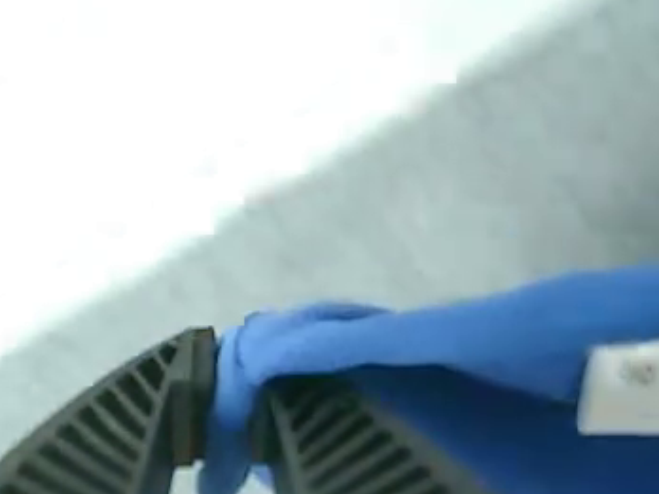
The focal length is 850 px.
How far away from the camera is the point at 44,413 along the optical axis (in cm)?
46.9

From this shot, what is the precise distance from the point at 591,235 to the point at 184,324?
20.8 cm

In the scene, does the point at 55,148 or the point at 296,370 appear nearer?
the point at 296,370

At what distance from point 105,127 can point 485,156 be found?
0.182m

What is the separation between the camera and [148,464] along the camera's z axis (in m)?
0.101

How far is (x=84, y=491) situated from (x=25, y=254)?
1.258 feet

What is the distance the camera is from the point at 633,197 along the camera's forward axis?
0.371 metres

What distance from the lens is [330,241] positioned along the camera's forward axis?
1.416 feet

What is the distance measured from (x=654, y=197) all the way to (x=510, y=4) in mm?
114

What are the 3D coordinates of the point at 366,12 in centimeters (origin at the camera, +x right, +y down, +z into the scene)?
(1.7, -10.7, 38.6)

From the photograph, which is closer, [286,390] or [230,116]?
[286,390]

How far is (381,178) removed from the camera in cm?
43.3

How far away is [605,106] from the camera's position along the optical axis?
394mm

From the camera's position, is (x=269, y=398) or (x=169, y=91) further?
(x=169, y=91)

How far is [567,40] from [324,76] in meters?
0.118

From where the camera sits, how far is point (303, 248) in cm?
43.6

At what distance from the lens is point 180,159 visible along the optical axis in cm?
42.6

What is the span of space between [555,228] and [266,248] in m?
0.148

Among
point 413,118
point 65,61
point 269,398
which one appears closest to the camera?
point 269,398

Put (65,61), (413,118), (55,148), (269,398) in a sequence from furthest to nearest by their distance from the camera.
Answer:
(413,118) → (55,148) → (65,61) → (269,398)

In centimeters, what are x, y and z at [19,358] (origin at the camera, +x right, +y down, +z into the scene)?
(-18.2, 6.6, 49.7)

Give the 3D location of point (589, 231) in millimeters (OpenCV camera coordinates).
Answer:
(111, -7, 373)

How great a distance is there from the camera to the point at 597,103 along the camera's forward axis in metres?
0.397
